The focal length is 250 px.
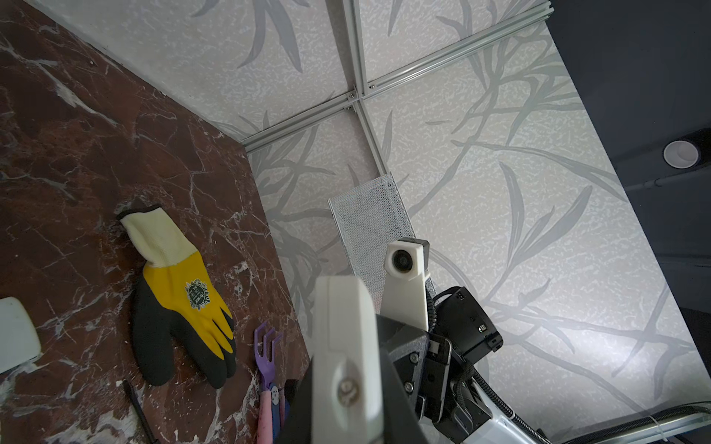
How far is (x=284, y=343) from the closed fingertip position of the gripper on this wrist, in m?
0.553

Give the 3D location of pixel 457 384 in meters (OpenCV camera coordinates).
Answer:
(0.119, 0.175, 0.286)

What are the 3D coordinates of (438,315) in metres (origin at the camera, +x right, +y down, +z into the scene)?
(0.102, 0.106, 0.301)

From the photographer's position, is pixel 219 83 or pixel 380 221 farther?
pixel 380 221

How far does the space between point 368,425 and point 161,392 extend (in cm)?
34.8

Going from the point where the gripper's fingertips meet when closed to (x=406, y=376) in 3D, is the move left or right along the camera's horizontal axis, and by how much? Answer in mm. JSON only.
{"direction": "right", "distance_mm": 44}

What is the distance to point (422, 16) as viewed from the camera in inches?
22.98

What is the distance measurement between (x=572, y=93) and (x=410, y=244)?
2.602 feet

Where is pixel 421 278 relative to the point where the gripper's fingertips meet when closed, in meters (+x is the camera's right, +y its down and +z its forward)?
(0.066, 0.001, 0.147)

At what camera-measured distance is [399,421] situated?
6.1 cm

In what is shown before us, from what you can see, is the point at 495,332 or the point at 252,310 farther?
the point at 252,310

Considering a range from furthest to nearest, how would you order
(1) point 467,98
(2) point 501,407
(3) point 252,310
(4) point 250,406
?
(1) point 467,98 > (3) point 252,310 > (4) point 250,406 > (2) point 501,407

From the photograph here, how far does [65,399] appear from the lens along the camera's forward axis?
0.688 ft

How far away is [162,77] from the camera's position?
48.0 cm

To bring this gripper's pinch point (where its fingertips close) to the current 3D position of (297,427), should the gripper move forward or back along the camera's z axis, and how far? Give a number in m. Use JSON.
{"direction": "back", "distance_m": 0.034}

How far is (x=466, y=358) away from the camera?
289 mm

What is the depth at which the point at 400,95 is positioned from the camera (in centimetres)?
75.0

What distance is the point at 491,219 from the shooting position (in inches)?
27.58

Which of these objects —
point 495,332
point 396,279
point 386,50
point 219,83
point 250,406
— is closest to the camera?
point 396,279

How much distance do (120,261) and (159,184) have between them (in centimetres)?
13.6

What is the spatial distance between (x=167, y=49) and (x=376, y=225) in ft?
1.849

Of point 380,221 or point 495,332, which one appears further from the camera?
point 380,221

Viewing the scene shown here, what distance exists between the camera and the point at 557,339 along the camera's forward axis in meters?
0.661

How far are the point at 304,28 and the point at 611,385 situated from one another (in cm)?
108.2

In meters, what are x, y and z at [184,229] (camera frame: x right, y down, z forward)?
(-0.274, 0.013, 0.403)

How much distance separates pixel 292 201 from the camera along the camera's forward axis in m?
0.770

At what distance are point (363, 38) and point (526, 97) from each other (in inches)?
19.35
